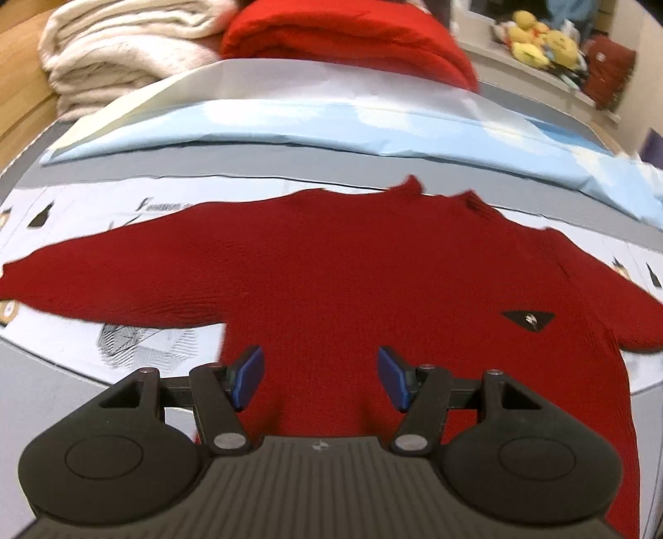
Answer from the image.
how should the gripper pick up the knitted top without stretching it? grip gently, lift slowly, don't tug
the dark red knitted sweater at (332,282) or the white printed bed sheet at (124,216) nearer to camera dark red knitted sweater
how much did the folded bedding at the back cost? can't tell from a photo
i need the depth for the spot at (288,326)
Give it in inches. 11
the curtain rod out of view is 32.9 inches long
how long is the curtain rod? the curtain rod is 32.9 inches long.
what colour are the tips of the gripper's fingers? the fingertips are blue.
